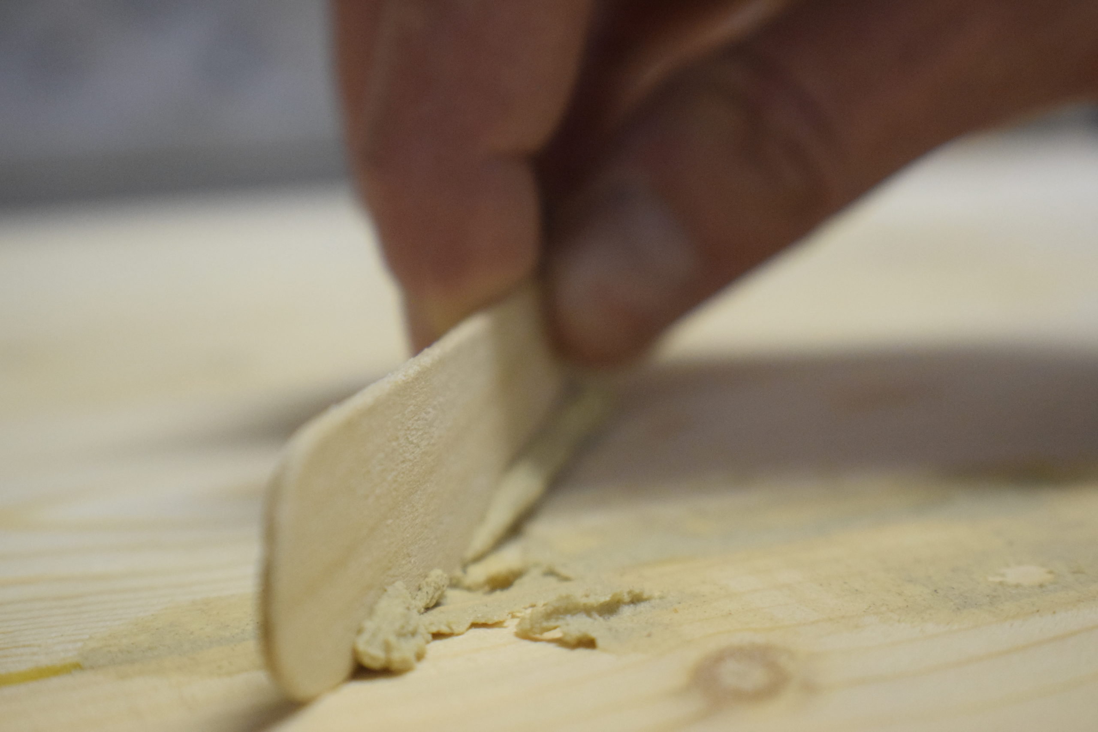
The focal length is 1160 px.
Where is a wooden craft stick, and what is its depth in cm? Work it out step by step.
Position in the image: (402, 484)
Edges: (267, 662), (540, 320)
Apparent span = √((540 − 267)² + (662 − 320)²) = 438 px
Real span ≈ 3.6 cm
Depth = focal length × real span ÷ apparent span = 1160 × 3.6 ÷ 438 = 9.5 cm
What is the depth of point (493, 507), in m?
0.120
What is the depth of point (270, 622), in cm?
8.0
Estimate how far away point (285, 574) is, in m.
0.081
